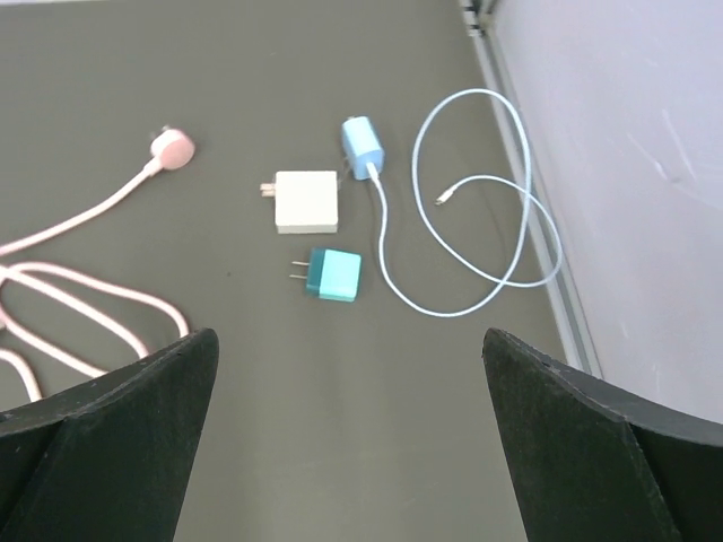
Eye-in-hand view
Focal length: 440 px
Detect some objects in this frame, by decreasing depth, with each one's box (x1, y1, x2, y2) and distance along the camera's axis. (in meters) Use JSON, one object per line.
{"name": "pink extension cord", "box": [0, 129, 195, 402], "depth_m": 0.418}
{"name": "blue charger with cable", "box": [341, 88, 563, 318], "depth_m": 0.413}
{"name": "white power adapter", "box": [260, 171, 339, 234], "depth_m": 0.406}
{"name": "teal power adapter", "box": [290, 247, 362, 303], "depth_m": 0.385}

